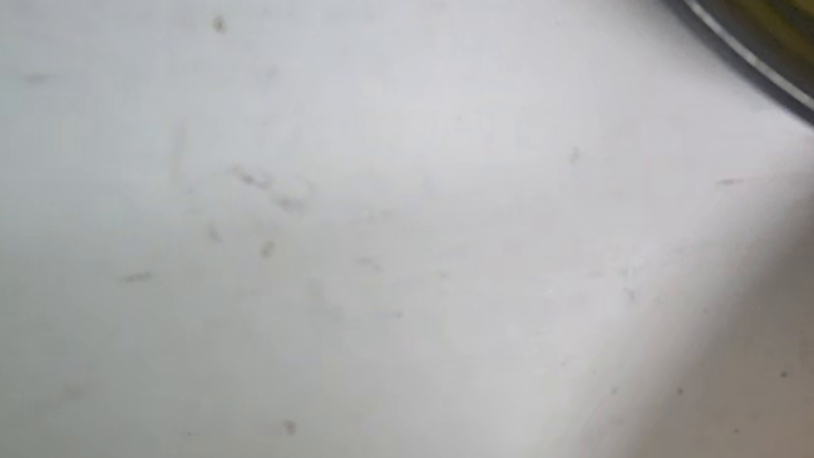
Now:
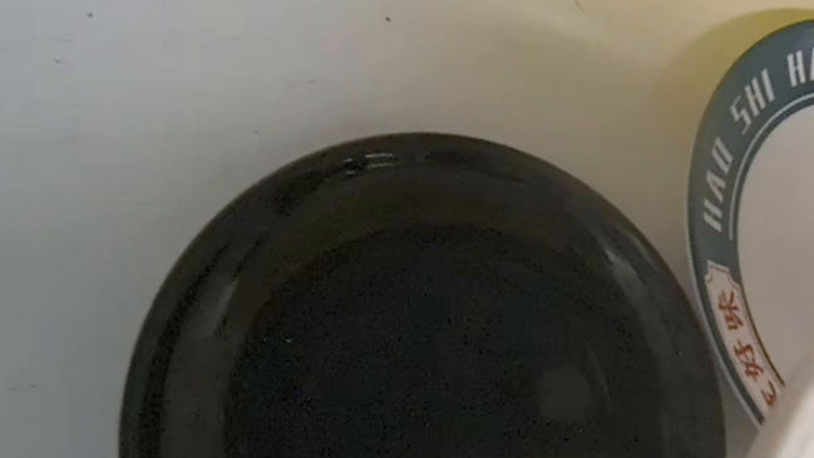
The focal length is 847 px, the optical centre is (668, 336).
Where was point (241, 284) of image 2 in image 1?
out of view
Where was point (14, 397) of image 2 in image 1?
out of view
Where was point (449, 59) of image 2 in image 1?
out of view
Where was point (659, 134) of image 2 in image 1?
out of view
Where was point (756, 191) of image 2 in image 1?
out of view
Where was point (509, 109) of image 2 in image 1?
out of view
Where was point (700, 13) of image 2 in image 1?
out of view
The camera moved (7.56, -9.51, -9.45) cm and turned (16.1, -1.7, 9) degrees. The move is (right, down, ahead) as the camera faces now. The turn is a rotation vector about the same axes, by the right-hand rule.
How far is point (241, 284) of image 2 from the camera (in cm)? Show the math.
In image 1: out of view, so can't triangulate
Depth by eye ≈ 20.5 cm
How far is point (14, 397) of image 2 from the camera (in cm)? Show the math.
In image 1: out of view, so can't triangulate
Depth by eye ≈ 19.1 cm
